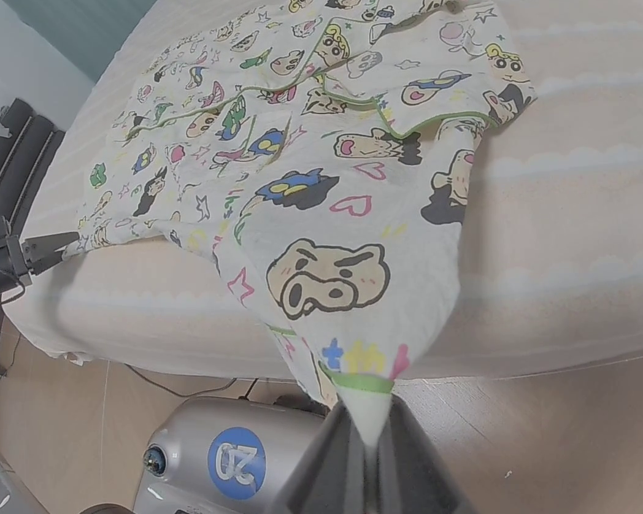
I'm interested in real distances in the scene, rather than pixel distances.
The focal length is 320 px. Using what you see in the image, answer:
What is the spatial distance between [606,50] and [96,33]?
2644mm

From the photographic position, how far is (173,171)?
32.3 cm

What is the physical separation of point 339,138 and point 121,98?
61.6 cm

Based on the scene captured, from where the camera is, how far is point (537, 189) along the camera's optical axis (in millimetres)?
171

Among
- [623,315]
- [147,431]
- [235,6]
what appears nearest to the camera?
[623,315]

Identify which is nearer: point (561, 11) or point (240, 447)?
point (561, 11)

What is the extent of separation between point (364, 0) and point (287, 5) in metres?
0.139

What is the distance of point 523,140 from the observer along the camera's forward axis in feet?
0.606

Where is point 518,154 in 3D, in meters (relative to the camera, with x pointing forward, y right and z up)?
(0.183, 0.133, 0.068)

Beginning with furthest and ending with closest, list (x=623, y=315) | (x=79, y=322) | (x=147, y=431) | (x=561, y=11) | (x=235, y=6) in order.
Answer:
(x=147, y=431)
(x=235, y=6)
(x=79, y=322)
(x=561, y=11)
(x=623, y=315)

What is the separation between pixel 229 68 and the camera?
1.252 feet

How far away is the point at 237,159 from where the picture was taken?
10.48 inches

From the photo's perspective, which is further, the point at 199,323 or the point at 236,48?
the point at 236,48

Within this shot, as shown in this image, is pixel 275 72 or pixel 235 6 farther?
pixel 235 6

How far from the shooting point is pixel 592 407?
39.4 cm

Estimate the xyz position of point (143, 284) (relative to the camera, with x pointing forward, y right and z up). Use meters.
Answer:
(0.305, -0.180, -0.030)

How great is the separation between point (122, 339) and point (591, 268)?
447mm

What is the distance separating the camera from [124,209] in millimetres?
358

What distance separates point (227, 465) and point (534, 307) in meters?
0.414

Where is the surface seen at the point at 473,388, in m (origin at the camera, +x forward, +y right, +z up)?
(0.505, 0.263, -0.238)

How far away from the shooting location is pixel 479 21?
0.231 m

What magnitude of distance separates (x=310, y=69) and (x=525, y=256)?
26.0cm

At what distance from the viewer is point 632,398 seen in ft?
1.194
